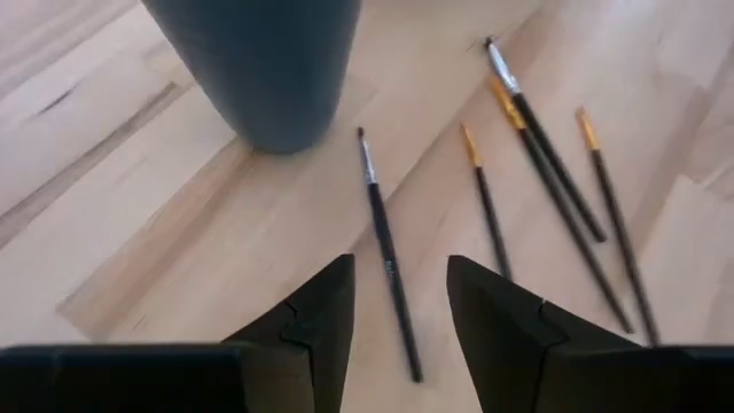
- If a spotlight sweeping sideways lit the thin dark-handled paintbrush @ (373, 188) first and then the thin dark paintbrush @ (513, 115), which way was it moving, right or left?
= right
- A hand reaching in from which edge of the photo is less likely to knock the thin dark paintbrush @ (513, 115), left or right?
= left
